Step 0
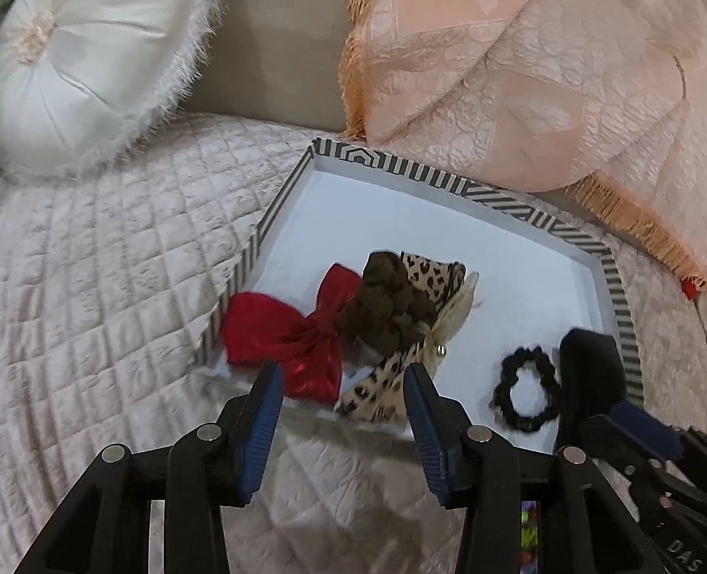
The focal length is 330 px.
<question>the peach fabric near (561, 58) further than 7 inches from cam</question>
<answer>Yep.</answer>
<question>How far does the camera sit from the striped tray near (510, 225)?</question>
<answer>11.9 inches.</answer>
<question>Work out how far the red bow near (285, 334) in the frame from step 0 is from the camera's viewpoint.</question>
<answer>7.3 inches.</answer>
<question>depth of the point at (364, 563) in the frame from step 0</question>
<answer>5.5 inches.</answer>
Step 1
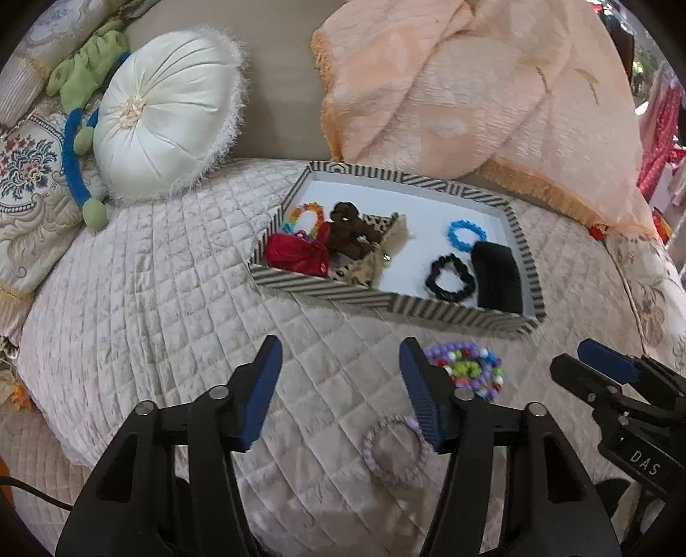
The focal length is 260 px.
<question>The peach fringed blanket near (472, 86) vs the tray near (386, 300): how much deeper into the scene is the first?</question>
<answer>2.5 inches.</answer>
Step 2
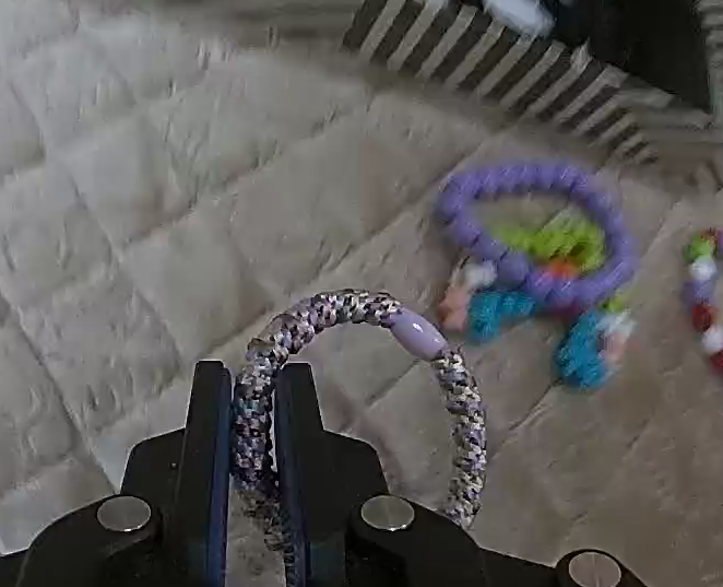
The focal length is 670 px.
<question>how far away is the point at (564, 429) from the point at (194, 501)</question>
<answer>5.6 inches.</answer>
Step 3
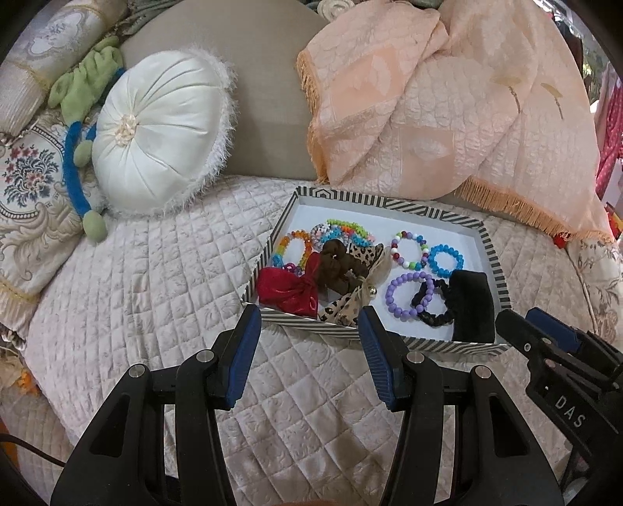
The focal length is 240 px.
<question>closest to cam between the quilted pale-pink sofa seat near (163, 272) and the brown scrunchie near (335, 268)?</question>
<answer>The brown scrunchie.</answer>
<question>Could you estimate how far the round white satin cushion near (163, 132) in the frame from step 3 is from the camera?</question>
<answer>12.9 inches.</answer>
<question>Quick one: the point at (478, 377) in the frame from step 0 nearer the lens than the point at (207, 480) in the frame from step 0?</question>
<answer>Nope.</answer>
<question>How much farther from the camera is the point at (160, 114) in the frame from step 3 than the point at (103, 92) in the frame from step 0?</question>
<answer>4.2 inches.</answer>
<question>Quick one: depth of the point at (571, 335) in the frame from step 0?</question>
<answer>8.6 inches.</answer>
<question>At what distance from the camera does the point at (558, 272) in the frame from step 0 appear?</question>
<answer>11.5 inches.</answer>
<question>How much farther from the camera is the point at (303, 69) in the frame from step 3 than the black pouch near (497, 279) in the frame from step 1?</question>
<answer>3.4 inches.</answer>
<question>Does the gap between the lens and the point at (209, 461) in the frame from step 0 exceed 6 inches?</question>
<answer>Nope.</answer>
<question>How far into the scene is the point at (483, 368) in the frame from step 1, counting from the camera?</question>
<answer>8.6 inches.</answer>
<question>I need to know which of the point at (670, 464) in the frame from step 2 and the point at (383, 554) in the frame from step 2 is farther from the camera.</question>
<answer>The point at (670, 464) in the frame from step 2.</answer>
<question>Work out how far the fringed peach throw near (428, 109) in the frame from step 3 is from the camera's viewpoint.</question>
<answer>12.8 inches.</answer>
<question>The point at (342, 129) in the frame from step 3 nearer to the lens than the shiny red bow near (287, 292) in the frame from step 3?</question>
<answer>Nope.</answer>
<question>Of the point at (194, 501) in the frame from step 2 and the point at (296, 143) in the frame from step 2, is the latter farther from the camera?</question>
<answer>Yep.</answer>
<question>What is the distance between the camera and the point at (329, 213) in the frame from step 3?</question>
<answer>15.4 inches.</answer>
